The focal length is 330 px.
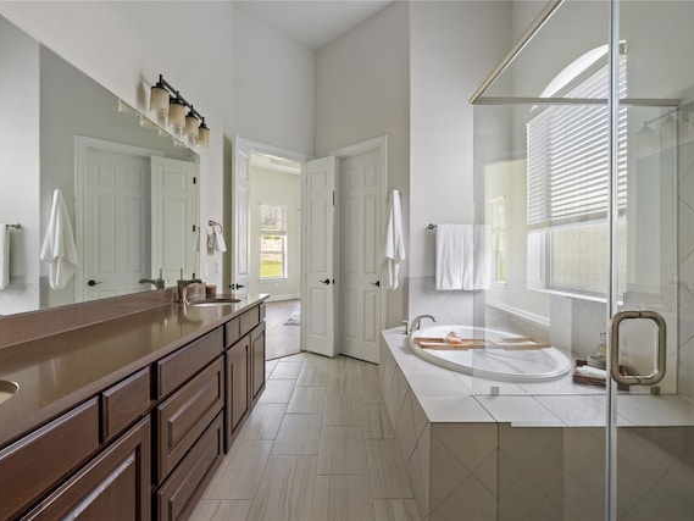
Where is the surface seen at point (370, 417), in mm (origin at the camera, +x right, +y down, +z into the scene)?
(162, 1104, 2336)

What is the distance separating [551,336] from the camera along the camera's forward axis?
1553 mm

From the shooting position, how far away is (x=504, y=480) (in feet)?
4.45

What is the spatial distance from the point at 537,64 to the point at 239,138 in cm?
261

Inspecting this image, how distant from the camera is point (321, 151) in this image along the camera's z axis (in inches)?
156

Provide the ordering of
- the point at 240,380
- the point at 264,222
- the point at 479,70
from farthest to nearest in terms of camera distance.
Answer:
the point at 264,222, the point at 479,70, the point at 240,380

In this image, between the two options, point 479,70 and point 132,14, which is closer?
point 132,14

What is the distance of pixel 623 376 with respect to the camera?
1.08 meters

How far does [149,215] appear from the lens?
2.00m

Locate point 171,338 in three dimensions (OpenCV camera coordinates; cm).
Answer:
(-65, 29, 123)

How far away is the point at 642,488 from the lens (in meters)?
1.11

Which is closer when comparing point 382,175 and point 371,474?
point 371,474

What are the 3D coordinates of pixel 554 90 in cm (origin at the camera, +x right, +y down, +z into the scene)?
(98, -80, 157)

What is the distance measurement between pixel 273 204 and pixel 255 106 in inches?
169

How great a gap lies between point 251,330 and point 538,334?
1.69 meters

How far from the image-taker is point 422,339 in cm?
252

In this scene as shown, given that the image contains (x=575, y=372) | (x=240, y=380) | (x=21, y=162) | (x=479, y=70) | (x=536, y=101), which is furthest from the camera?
(x=479, y=70)

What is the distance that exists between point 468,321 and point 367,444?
67.9 inches

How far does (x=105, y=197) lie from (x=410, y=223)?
240 cm

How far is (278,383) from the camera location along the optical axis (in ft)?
9.75

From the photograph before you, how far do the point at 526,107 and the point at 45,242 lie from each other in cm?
224

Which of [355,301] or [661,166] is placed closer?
[661,166]

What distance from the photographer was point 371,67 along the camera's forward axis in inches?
140
